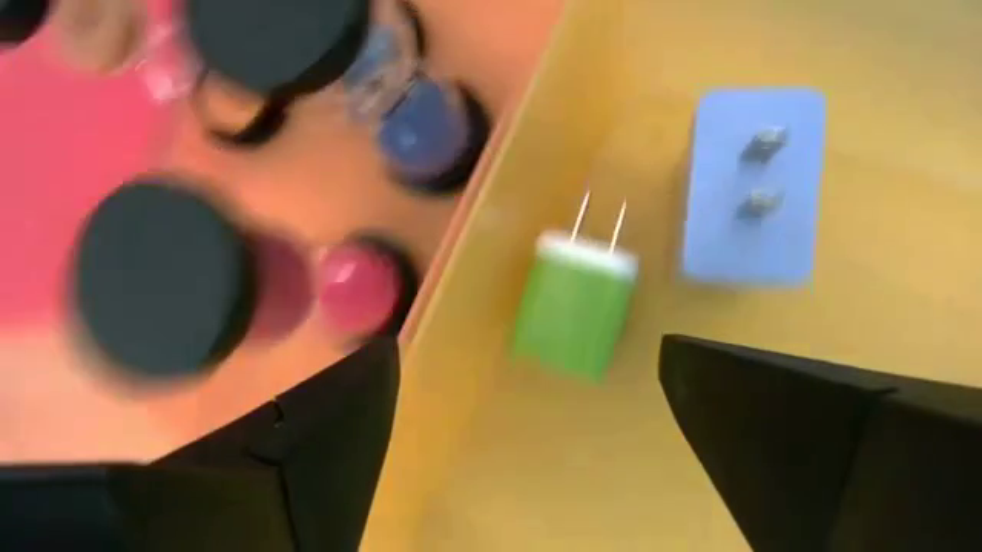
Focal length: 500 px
<question>Which one is farther, camera-wise: the green cube at (576, 304) or the lavender block at (754, 183)? Reply in plain English.</question>
<answer>The green cube, I'd say.</answer>
<question>Along its longest axis, how long is the lavender block at (754, 183)? Roughly is fine. Reply in plain English.</question>
<answer>I'd say 5 cm.</answer>
